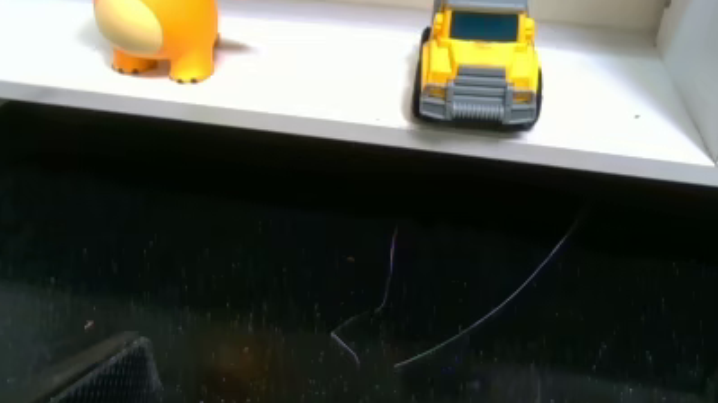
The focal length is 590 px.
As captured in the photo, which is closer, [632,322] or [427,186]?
[632,322]

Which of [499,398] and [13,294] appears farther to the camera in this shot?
[13,294]

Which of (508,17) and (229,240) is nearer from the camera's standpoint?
(508,17)

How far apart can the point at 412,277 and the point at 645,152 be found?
145 mm

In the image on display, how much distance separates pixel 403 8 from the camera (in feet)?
1.50

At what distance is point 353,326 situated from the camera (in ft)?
1.03

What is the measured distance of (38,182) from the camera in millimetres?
431

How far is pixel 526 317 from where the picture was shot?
31.8 centimetres

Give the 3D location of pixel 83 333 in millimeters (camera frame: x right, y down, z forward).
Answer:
(-142, 69, 313)

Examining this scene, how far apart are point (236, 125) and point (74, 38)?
0.526 feet

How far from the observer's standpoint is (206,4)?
0.33 meters

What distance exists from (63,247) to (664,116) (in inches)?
14.36

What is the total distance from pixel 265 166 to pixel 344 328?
0.576 feet

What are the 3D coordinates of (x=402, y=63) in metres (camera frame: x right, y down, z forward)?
(0.028, -0.087, 0.366)

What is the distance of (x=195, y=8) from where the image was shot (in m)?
0.32

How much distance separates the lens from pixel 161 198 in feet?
1.36

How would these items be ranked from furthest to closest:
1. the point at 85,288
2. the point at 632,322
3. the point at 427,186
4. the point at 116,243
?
the point at 427,186 > the point at 116,243 > the point at 85,288 > the point at 632,322

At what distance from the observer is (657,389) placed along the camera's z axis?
276mm

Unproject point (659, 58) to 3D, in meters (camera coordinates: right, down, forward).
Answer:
(0.203, -0.097, 0.379)

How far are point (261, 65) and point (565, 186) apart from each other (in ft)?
0.76

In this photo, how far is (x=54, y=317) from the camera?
322 millimetres

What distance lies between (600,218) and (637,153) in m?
0.12

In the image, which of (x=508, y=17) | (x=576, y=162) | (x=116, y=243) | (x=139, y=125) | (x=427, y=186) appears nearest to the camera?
(x=508, y=17)
